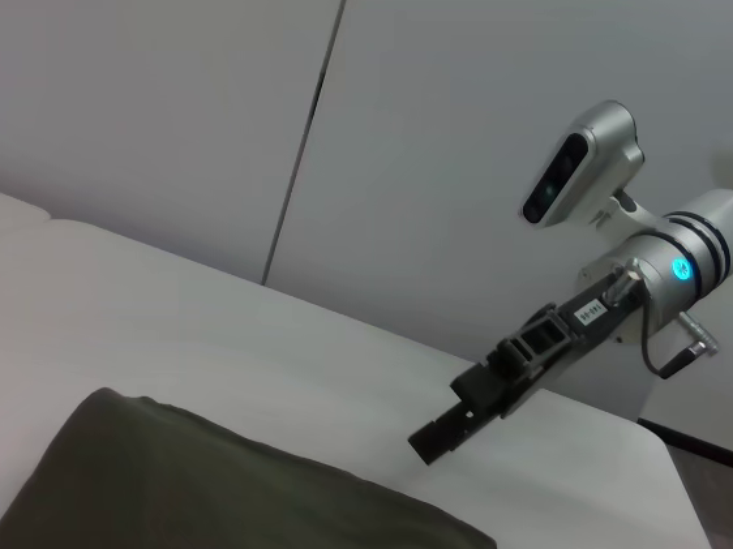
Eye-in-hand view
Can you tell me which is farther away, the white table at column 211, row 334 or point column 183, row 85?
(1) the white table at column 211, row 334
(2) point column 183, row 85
(2) point column 183, row 85
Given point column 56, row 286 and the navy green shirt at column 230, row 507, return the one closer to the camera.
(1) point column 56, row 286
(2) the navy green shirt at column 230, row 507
(2) the navy green shirt at column 230, row 507
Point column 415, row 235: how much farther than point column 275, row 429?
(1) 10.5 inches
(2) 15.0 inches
(1) 10.5 inches
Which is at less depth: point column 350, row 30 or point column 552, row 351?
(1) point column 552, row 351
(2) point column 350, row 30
(1) point column 552, row 351
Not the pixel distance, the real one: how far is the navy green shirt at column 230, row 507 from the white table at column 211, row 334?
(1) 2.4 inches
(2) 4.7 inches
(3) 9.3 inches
(3) 9.3 inches
